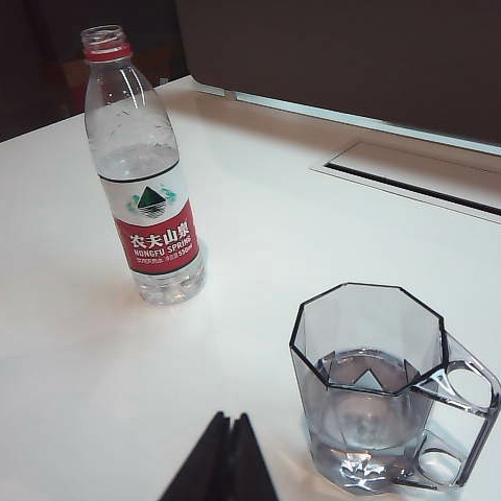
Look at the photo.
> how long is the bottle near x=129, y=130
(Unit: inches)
8.9 in.
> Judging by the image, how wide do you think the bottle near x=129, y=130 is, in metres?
0.062 m.
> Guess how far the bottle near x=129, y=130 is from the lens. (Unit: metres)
0.339 m.
